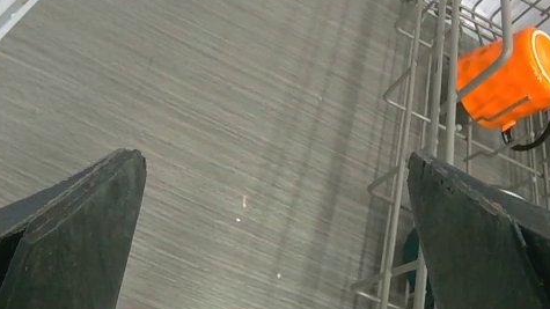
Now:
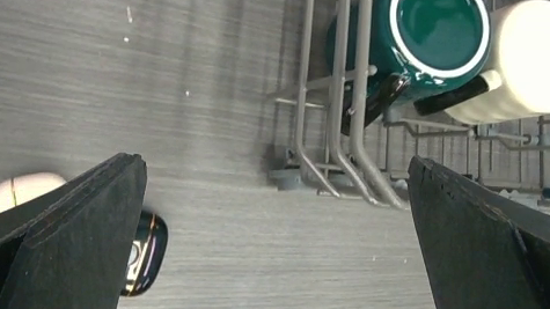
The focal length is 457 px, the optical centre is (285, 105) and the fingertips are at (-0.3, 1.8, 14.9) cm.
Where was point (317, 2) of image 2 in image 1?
[397, 217]
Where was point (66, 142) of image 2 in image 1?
[172, 297]
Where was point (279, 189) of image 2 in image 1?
out of view
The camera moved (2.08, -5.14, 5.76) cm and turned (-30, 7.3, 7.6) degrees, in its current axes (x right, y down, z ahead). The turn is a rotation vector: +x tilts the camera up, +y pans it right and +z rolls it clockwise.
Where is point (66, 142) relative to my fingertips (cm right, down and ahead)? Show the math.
Match in image 1: (172, 297)
Lens distortion: small
With the camera's turn undone = (172, 297) rotated by (30, -7.3, -7.6) degrees = (129, 66)
Shift in y = 66 - 142 = -76 px
Pixels from centre = 66 - 105 = -39 px
Depth = (focal length × move down - pixels from centre × move ahead) / shift = (457 × (-5.14) - (-39) × 5.76) / (-76) = (-2348.98 - (-224.64)) / (-76) = -2124.34 / (-76) = 28.0 cm
Right of the camera = (x - centre x) × depth / focal length = (66 - 285) × 28.0 / 457 = -13.4 cm
Down from the camera = (y - centre y) × depth / focal length = (142 - 105) × 28.0 / 457 = 2.3 cm
From the fingertips = (right, down, depth) - fingertips = (-13.4, 2.3, 28.0) - (-0.3, 1.8, 14.9) = (-13.1, 0.5, 13.1) cm
Is that point where the fingertips would close? no
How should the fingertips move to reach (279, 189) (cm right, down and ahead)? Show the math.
Match in image 1: out of view, so can't triangulate
Depth ≈ 32.7 cm
Right of the camera = (x - centre x) × depth / focal length = (279 - 285) × 32.7 / 457 = -0.4 cm
Down from the camera = (y - centre y) × depth / focal length = (189 - 105) × 32.7 / 457 = 6.0 cm
From the fingertips = (right, down, depth) - fingertips = (-0.4, 6.0, 32.7) - (-0.3, 1.8, 14.9) = (-0.1, 4.2, 17.8) cm
Is that point where the fingertips would close? no
